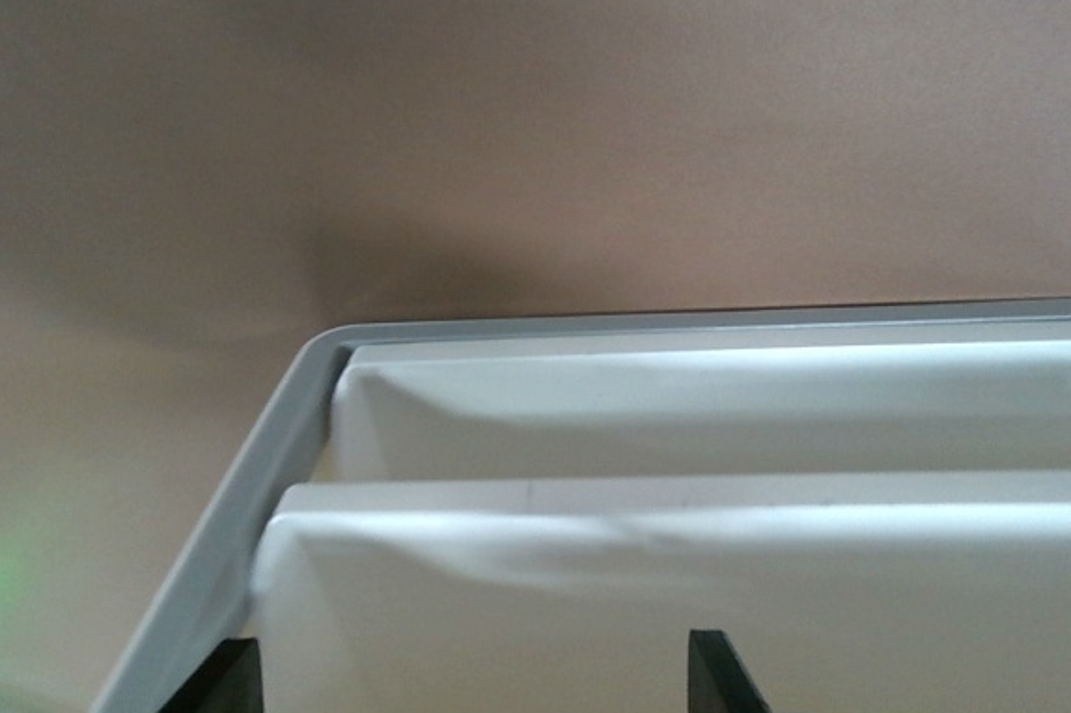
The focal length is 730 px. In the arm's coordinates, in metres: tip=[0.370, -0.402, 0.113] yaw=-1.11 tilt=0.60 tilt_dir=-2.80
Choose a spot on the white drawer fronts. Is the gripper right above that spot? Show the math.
White drawer fronts: at (706, 573)
Where the gripper would land: (492, 551)
Gap right in the image ≈ 0.055 m
Gap up in the image ≈ -0.004 m
Image right, in the arm's axes = (cos(yaw), sin(yaw)) = (cos(-1.11), sin(-1.11)) = (0.445, -0.896)
Image up, in the arm's axes = (-sin(yaw), cos(yaw)) = (0.896, 0.445)
Move = gap right × image right + gap up × image up = 0.055 × (0.445, -0.896) + (-0.004) × (0.896, 0.445) = (0.021, -0.051) m
Goal = tip + move = (0.370, -0.402) + (0.021, -0.051) = (0.391, -0.453) m
Length of the move = √(0.021² + (-0.051)²) = 0.055 m
Lined up (within 0.02 m)? 0.055 ≥ 0.02, so no
